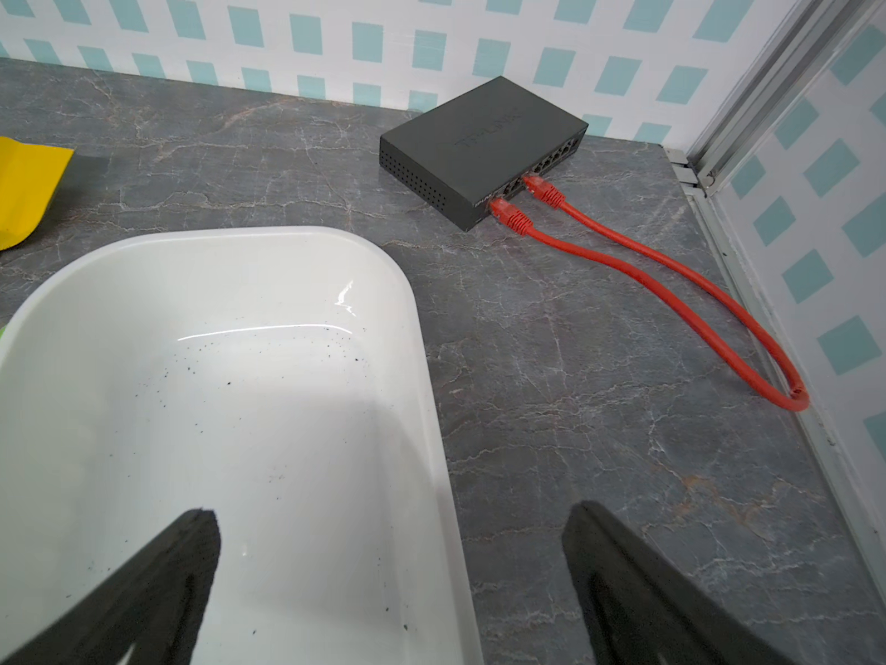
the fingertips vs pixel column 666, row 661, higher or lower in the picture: higher
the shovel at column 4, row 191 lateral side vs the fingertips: left
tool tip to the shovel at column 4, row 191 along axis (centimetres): 21.0
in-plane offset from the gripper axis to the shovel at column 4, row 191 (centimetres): left 27.5, up 4.8
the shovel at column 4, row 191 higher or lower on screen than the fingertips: higher
